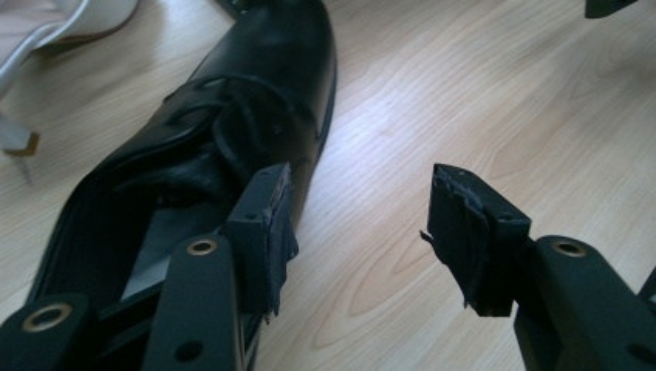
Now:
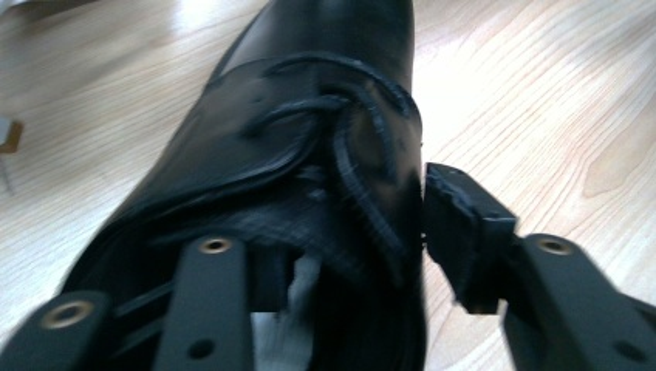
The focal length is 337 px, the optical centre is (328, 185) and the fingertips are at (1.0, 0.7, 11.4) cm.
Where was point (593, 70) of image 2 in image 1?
[504, 76]
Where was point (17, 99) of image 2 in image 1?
[35, 116]
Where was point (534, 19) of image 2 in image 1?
[453, 37]
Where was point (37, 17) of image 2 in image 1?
[50, 56]
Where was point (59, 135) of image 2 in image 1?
[66, 141]
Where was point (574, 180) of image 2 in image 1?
[482, 165]
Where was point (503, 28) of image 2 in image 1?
[426, 46]
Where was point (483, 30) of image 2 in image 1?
[408, 48]
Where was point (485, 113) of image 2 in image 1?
[407, 114]
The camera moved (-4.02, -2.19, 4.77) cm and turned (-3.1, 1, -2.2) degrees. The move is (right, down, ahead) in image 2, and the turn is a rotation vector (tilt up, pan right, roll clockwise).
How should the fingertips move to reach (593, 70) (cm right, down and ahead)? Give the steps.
Match in image 1: (504, 76)
Lens distortion: small
Corrected for the turn = (504, 76) rotated by (3.1, -1, 2.2) degrees = (504, 63)
Shift in x = 504 - 593 = -89 px
Pixels from centre = 504 - 328 = 176 px
Depth = (focal length * move right - pixels from centre * move ahead) / shift = (337 * (-4.02) - 176 * 4.77) / (-89) = (-1354.74 - 839.52) / (-89) = -2194.26 / (-89) = 24.7 cm
Right of the camera ≈ 19.7 cm
Down from the camera ≈ -8.5 cm
Offset = (right, down, depth) - fingertips = (19.7, -8.5, 24.7) - (1.0, 0.7, 11.4) = (18.7, -9.2, 13.3) cm
Between the fingers? no
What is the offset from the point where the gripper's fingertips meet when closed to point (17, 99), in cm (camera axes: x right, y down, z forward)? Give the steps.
Match in image 1: (35, 116)
Lens distortion: small
Corrected for the turn = (35, 116) rotated by (3.1, -1, 2.2) degrees = (24, 84)
Shift in y = 84 - 99 = -15 px
Pixels from centre = 84 - 185 = -101 px
Depth = (focal length * move down - pixels from centre * move ahead) / shift = (337 * (-2.19) - (-101) * 4.77) / (-15) = (-738.03 - (-481.77)) / (-15) = -256.26 / (-15) = 17.1 cm
Right of the camera = (x - centre x) * depth / focal length = (17 - 328) * 17.1 / 337 = -15.8 cm
Down from the camera = (y - centre y) * depth / focal length = (99 - 185) * 17.1 / 337 = -4.4 cm
Offset = (right, down, depth) - fingertips = (-15.8, -4.4, 17.1) - (1.0, 0.7, 11.4) = (-16.8, -5.1, 5.7) cm
Between the fingers? no
